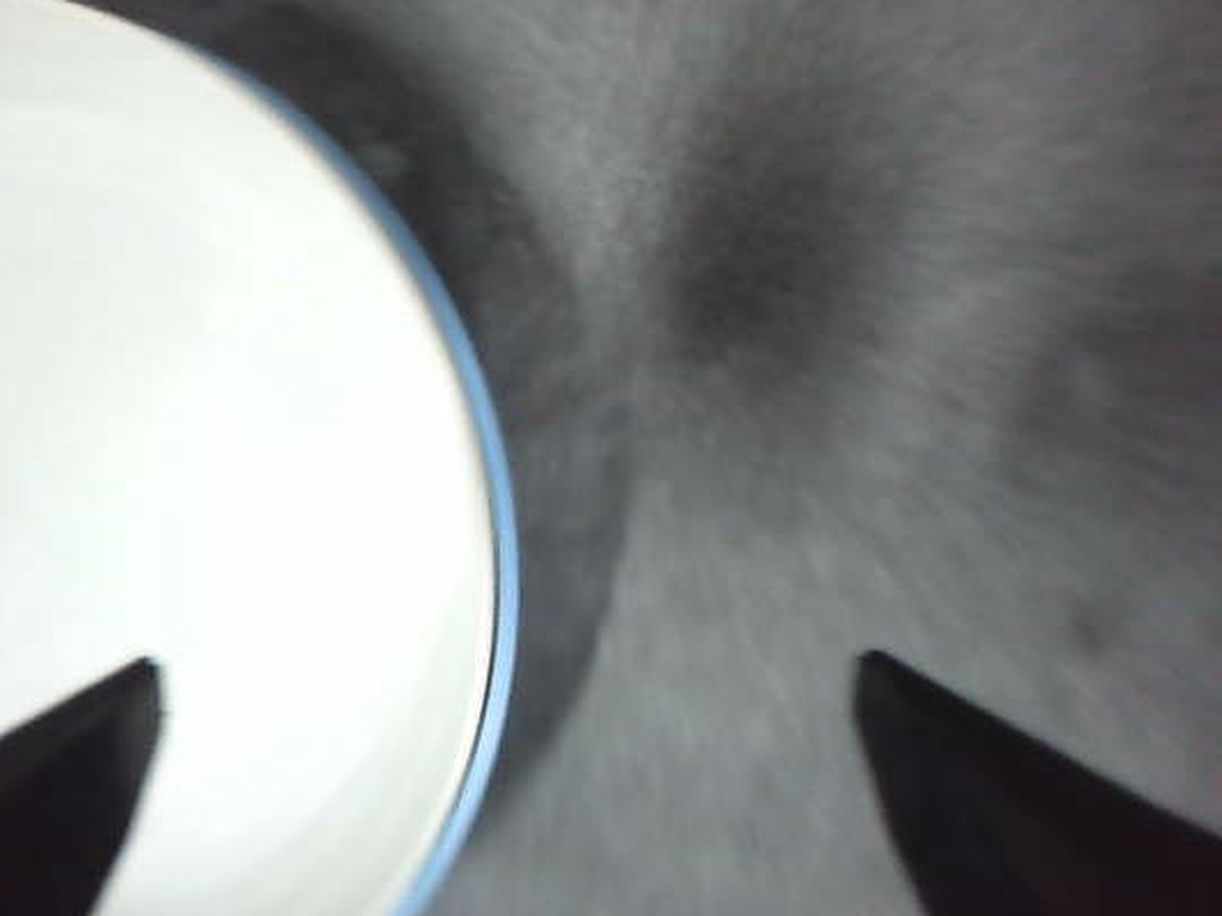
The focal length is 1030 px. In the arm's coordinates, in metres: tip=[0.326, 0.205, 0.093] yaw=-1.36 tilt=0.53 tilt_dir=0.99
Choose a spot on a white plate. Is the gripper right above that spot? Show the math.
White plate: at (103, 419)
Where the gripper would land: (644, 610)
Error right in the image ≈ -0.102 m
Error up in the image ≈ 0.032 m
Image right, in the arm's axes = (cos(yaw), sin(yaw)) = (cos(-1.36), sin(-1.36)) = (0.209, -0.978)
Image up, in the arm's axes = (-sin(yaw), cos(yaw)) = (0.978, 0.209)
Move = error right × image right + error up × image up = -0.102 × (0.209, -0.978) + 0.032 × (0.978, 0.209) = (0.010, 0.106) m
New position = tip + move = (0.326, 0.205) + (0.010, 0.106) = (0.336, 0.311) m
Distance to move = √(0.010² + 0.106²) = 0.106 m
Lined up (within 0.02 m)? 0.106 ≥ 0.02, so no
